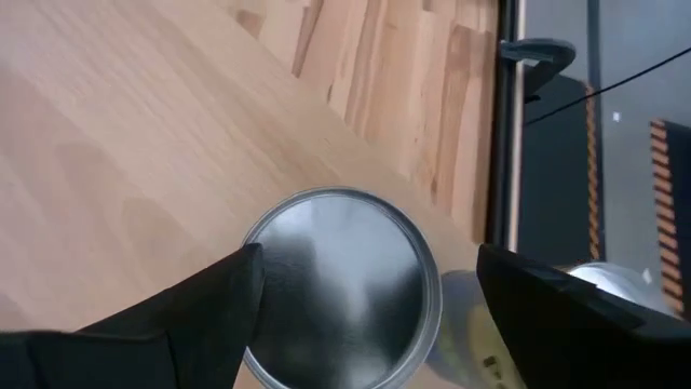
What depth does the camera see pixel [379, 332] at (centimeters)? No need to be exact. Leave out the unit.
11
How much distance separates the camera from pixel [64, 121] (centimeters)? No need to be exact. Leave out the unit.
20
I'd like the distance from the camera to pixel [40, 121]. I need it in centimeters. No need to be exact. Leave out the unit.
19
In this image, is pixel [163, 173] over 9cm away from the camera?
Yep
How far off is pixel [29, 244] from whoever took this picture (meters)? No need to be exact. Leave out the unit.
0.18
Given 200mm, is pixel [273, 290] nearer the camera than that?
Yep
